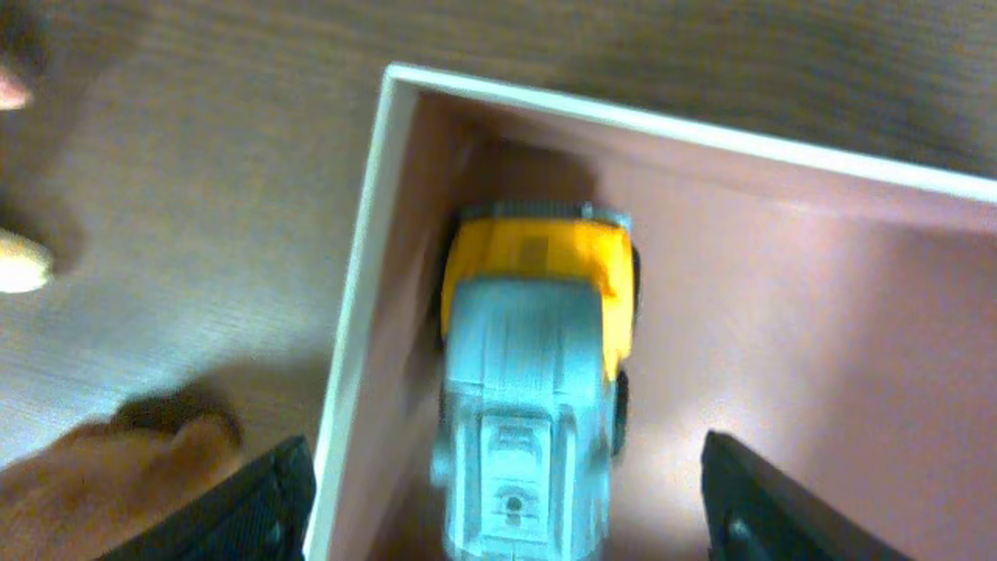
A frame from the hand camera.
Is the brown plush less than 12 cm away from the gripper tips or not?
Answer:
no
